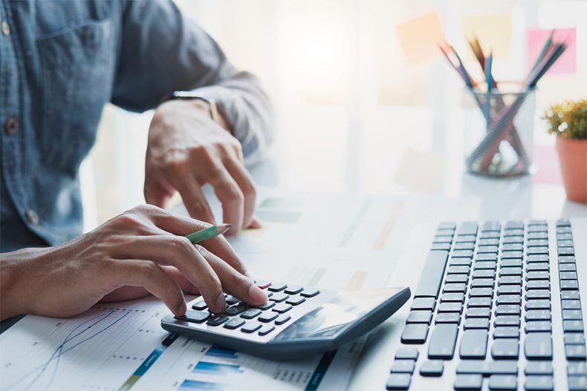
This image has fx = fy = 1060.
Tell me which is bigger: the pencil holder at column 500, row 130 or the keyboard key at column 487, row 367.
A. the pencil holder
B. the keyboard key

A

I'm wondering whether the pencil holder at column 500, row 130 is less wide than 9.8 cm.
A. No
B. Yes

B

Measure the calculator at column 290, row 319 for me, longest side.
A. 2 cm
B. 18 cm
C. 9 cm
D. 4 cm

B

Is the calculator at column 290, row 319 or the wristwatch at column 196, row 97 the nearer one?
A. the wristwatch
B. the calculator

B

